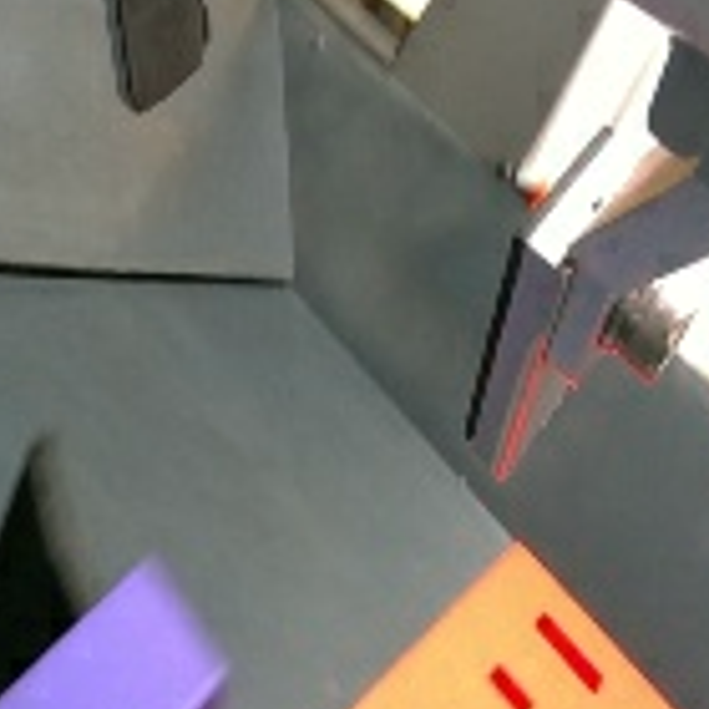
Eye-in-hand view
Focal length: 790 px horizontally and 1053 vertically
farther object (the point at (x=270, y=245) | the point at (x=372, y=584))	point at (x=270, y=245)
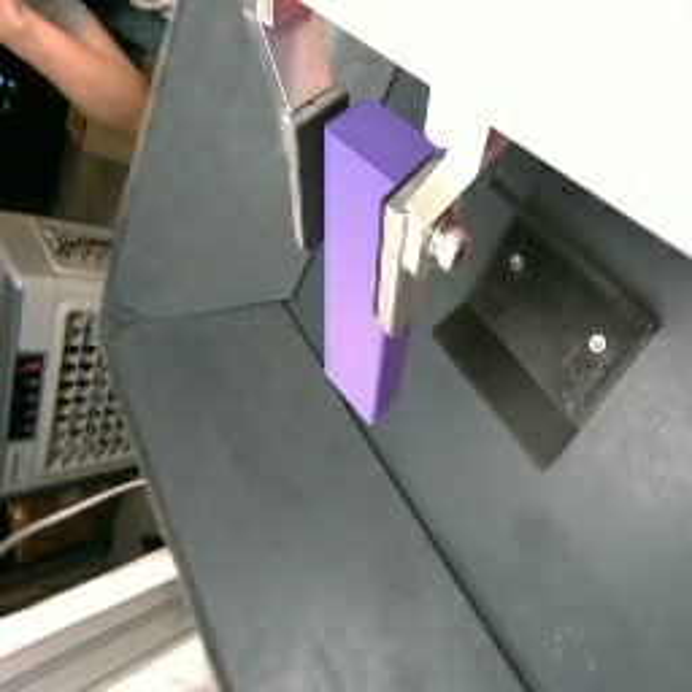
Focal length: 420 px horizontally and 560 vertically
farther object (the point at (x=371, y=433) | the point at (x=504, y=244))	point at (x=371, y=433)
